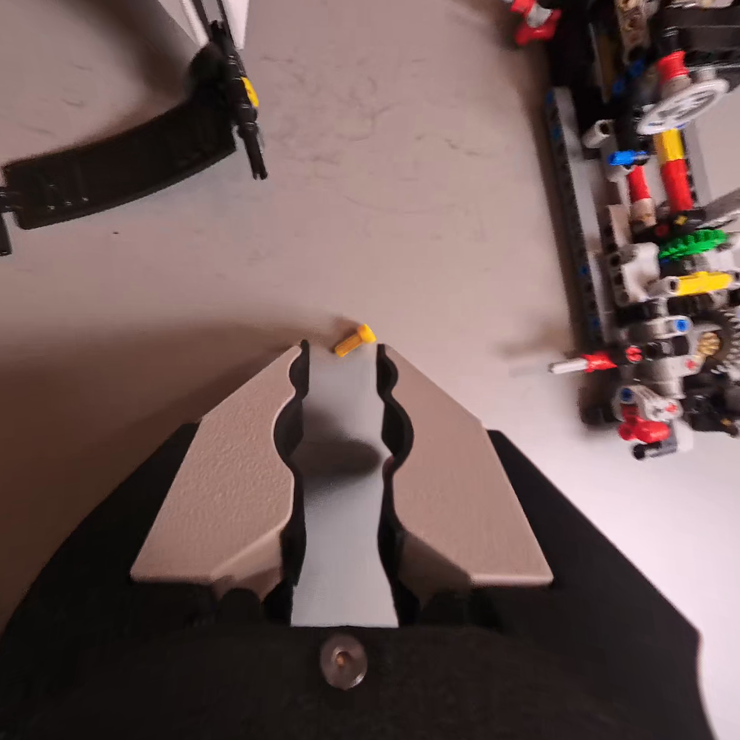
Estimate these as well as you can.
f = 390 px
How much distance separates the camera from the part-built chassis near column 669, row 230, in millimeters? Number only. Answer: 170
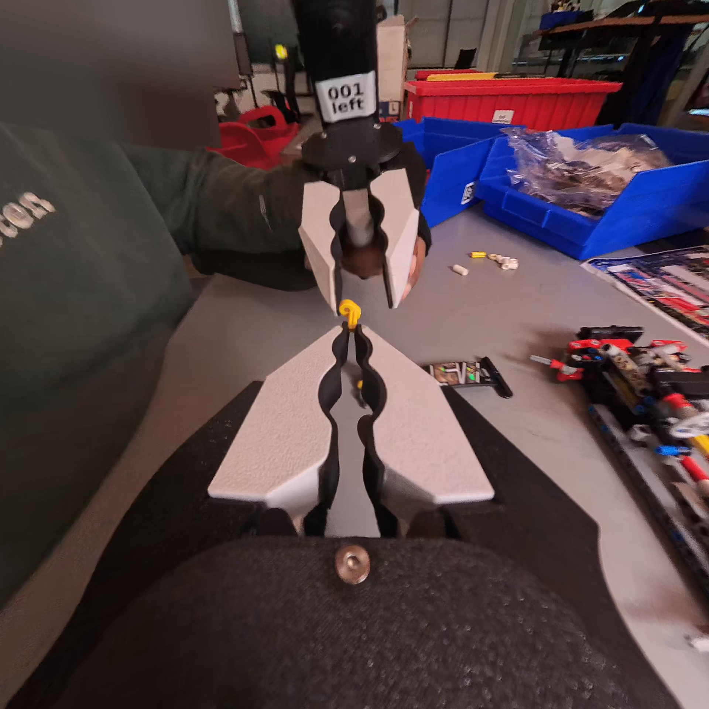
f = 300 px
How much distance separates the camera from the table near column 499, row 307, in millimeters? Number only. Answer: 313
